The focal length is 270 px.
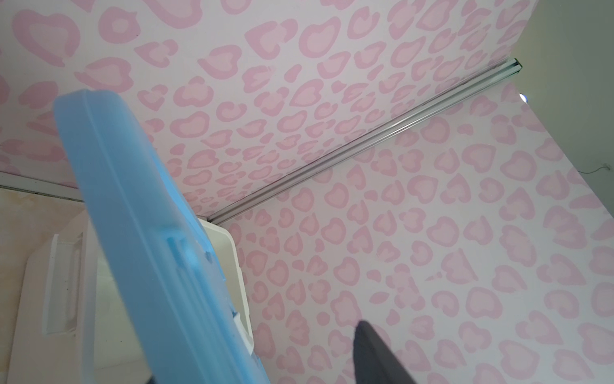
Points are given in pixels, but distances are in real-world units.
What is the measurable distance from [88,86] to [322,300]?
27.60 inches

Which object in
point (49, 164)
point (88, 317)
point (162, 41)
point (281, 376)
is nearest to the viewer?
point (88, 317)

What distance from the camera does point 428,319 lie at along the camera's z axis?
715 millimetres

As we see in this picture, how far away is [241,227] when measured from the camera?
885 mm

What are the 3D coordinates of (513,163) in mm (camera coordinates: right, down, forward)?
(505, -67, 728)

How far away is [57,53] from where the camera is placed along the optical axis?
27.7 cm

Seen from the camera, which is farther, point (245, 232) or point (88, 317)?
point (245, 232)

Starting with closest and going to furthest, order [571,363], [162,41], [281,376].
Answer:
[162,41], [571,363], [281,376]

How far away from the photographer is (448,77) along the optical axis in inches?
28.12

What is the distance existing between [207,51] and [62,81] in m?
0.19

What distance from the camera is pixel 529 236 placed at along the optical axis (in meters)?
0.70

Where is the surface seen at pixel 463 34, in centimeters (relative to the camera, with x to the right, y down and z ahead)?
(32.1, -30.7, 59.0)

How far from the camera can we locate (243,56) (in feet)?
1.31

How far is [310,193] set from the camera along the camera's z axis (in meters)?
0.84

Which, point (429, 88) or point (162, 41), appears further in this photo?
point (429, 88)

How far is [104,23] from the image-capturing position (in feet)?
0.90

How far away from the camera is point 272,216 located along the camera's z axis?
2.835ft

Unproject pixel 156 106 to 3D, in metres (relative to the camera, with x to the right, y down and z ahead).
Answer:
(-0.242, -0.129, 0.406)

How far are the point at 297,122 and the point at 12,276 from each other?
540mm

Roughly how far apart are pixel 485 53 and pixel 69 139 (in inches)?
33.39

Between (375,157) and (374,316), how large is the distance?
1.332 ft

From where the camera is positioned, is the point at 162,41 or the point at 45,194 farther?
the point at 45,194

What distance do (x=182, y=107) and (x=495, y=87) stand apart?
2.584 ft
